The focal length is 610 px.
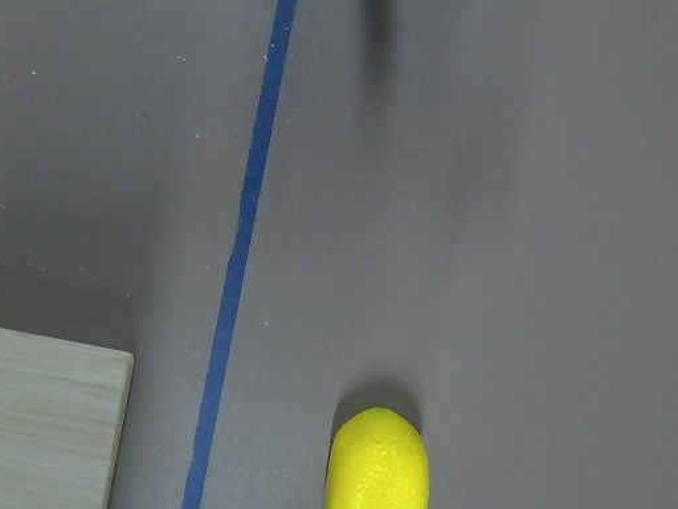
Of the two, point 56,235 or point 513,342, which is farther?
point 513,342

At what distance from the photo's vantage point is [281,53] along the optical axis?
33.4 cm

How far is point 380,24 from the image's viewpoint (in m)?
0.339

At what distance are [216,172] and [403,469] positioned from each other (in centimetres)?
18.3

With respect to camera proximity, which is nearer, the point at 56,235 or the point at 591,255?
the point at 56,235

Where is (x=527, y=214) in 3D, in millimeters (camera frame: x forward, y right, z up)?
(349, 106, 23)

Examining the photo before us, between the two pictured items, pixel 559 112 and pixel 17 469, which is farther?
pixel 559 112

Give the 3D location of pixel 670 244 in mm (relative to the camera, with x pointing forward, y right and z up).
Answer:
(357, 191, 6)

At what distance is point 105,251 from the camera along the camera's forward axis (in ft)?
1.078

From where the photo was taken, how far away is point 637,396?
1.170 ft

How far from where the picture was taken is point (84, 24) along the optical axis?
0.325 m

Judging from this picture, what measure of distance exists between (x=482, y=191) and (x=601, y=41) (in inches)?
4.24

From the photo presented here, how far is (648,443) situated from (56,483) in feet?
1.089

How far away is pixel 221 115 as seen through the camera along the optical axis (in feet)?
1.090

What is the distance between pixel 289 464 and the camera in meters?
0.338

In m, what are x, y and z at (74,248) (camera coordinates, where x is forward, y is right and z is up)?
(0.327, -0.142, 0.003)

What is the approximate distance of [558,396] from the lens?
35.2cm

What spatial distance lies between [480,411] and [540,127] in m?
0.164

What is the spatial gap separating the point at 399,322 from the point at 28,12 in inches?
10.17

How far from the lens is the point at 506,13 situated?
345 mm

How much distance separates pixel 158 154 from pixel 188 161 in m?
0.017
